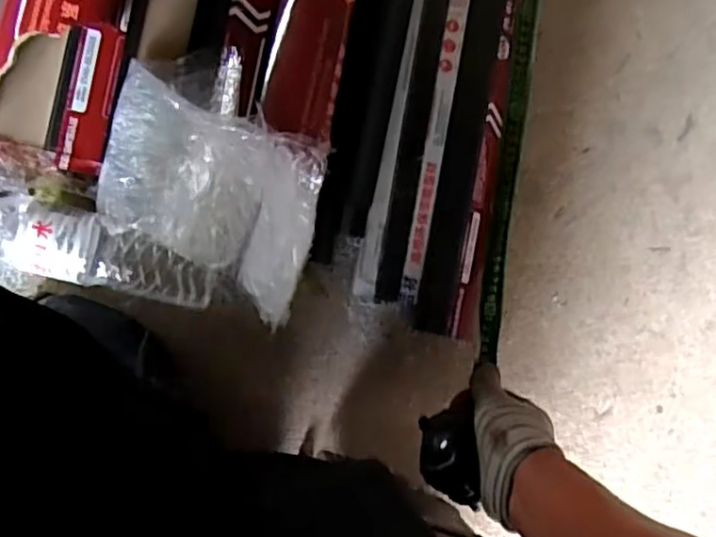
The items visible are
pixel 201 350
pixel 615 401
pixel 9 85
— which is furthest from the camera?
pixel 615 401

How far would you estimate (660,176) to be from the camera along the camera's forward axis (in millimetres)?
700

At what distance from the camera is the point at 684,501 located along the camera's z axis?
0.695 meters

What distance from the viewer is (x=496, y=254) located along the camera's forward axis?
643 mm

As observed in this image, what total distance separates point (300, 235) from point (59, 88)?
0.253 m

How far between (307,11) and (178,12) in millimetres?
113

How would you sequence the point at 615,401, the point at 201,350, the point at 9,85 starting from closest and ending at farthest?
the point at 9,85 < the point at 201,350 < the point at 615,401

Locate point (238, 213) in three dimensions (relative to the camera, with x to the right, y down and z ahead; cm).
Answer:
(-9.5, -4.4, 52.1)

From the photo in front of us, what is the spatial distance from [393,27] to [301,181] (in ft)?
0.791

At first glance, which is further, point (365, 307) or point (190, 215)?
point (365, 307)

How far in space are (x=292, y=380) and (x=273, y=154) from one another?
0.764ft

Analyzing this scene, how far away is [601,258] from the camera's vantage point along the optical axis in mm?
684

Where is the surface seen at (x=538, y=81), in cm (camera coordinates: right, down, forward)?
(18.3, -19.0, 67.5)

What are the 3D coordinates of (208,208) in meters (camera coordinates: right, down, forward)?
(-0.120, -0.048, 0.525)

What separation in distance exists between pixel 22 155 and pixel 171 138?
0.128 meters

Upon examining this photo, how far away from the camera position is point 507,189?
2.112 feet

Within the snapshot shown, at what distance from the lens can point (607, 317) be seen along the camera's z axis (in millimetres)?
685

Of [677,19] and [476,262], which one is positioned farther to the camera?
[677,19]

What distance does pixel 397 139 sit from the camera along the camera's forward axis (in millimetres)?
622

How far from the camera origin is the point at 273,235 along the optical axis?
1.632 ft

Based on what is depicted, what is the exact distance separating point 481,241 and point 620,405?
0.745 feet

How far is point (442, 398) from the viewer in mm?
639
